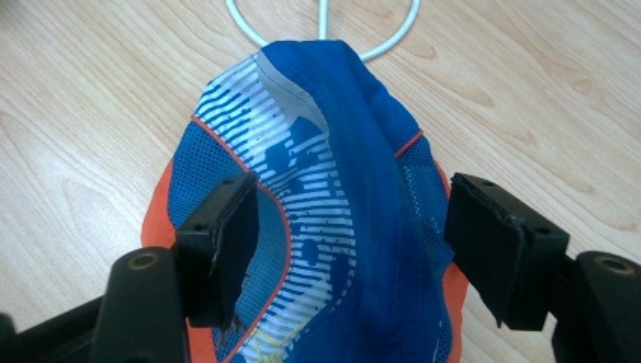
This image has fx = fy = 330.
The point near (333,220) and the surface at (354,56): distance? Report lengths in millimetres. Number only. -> 73
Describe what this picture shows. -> Two black gripper fingers are positioned over a blue and orange fabric item with a white printed pattern, lying on a light wood-grain surface near some pale curved wires or rods.
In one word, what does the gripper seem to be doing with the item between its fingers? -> Grasping
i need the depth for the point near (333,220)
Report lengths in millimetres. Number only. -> 142
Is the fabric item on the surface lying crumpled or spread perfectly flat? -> It is lying loosely crumpled, with folds in it.
